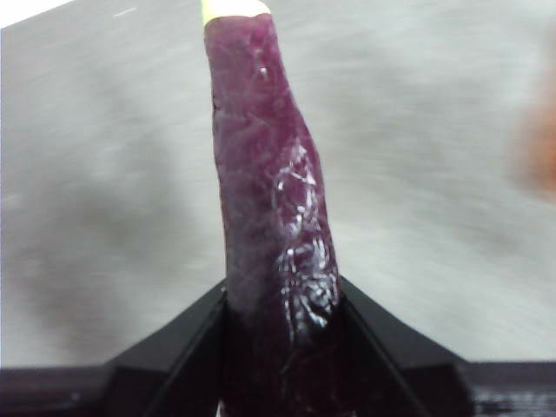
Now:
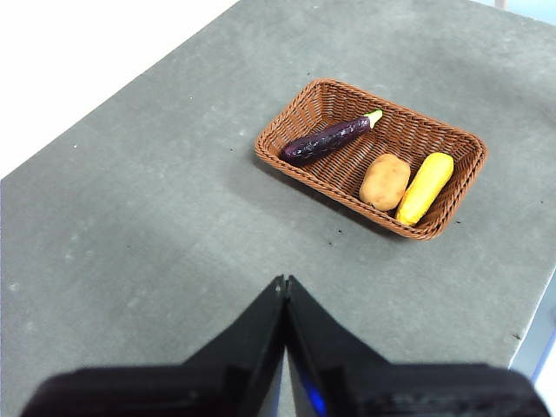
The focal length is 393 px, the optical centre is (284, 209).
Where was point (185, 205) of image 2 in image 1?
hidden
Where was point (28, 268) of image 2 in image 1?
[31, 179]
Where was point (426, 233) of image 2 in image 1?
out of view
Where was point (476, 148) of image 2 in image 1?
out of view
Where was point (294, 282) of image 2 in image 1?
on the gripper
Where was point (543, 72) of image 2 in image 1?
out of view
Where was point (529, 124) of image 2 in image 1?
out of view
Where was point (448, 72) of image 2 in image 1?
out of view
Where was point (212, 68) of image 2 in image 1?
out of view
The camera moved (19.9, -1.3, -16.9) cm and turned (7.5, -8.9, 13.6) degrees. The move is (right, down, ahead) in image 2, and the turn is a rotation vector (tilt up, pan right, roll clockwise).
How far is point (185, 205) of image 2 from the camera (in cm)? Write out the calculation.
In image 1: hidden, so can't triangulate
Depth ≈ 62.0 cm
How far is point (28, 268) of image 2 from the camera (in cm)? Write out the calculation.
In image 1: (31, 179)
Lens distortion: small
With the camera's turn undone = (31, 179) rotated by (-7.5, 8.9, -13.6) degrees = (114, 280)
Parallax in x = 114 - 28 = 86 px
Pixels from centre = 114 - 284 = -170 px
Depth = (focal length · move right - pixels from centre · move ahead) / parallax = (393 · 19.9 - (-170) · (-16.9)) / 86 = (7820.7 - 2873) / 86 = 4947.7 / 86 = 57.5 cm
